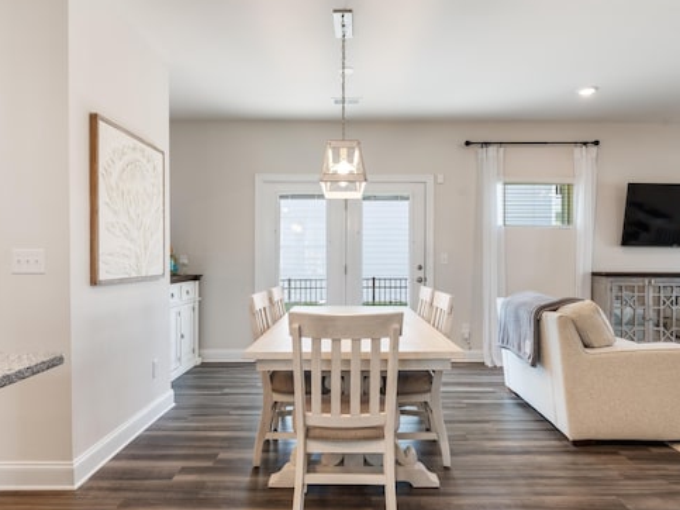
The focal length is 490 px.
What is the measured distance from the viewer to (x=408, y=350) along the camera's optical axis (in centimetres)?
212

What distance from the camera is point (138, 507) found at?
88.6 inches

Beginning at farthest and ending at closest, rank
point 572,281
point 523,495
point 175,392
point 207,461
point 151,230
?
point 572,281 → point 175,392 → point 151,230 → point 207,461 → point 523,495

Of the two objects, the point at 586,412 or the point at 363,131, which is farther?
the point at 363,131

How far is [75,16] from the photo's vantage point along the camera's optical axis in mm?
2488

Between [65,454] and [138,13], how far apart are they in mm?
2505

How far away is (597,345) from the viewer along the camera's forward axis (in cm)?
292

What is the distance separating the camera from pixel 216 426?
332cm

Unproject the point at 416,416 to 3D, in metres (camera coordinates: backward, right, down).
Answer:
(-3.27, 0.52, 1.09)

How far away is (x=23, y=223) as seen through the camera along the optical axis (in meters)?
2.43

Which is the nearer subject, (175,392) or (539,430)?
(539,430)

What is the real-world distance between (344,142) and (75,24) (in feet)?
4.88

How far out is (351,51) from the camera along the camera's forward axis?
3.46 m

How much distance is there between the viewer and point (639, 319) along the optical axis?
481 centimetres

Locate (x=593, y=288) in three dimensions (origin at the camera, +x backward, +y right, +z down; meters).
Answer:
(-5.14, 2.72, 0.36)

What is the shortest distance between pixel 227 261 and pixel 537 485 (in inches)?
151

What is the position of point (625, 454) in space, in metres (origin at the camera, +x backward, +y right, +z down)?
(-2.79, 1.68, 1.17)

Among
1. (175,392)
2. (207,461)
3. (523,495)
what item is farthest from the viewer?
(175,392)

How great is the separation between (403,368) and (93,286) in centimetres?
170

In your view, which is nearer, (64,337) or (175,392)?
(64,337)

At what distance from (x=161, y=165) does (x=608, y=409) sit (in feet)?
11.1

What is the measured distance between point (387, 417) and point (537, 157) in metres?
4.23

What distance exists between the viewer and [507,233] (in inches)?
208
